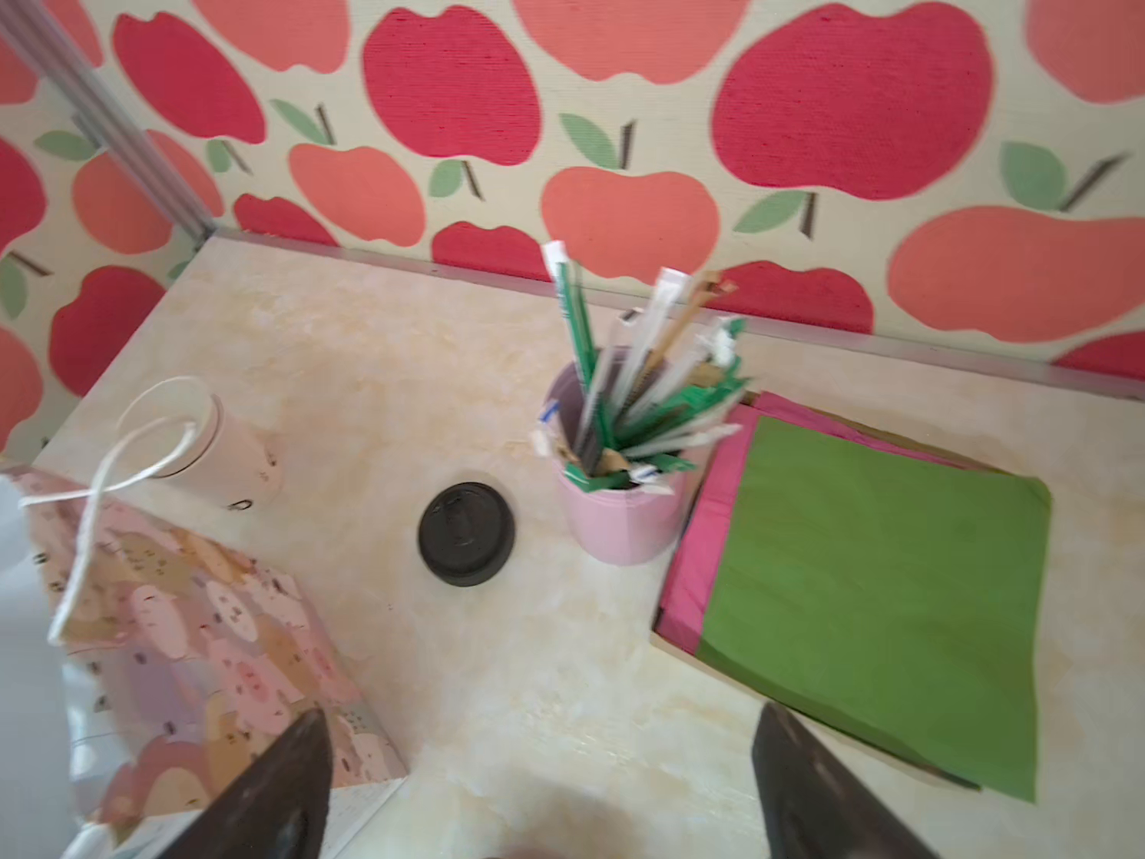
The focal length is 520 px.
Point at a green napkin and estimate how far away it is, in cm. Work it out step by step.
Location: (866, 591)
Edge pixels: (862, 739), (925, 462)
Size in pixels = sqrt((925 - 862)^2 + (739 - 462)^2) = 284 px
Actual size ≈ 19.8 cm
Distance = focal length * actual size / size in pixels = 520 * 19.8 / 284 = 36.3 cm
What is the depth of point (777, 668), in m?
0.358
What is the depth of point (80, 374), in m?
0.700
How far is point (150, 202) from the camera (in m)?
0.734
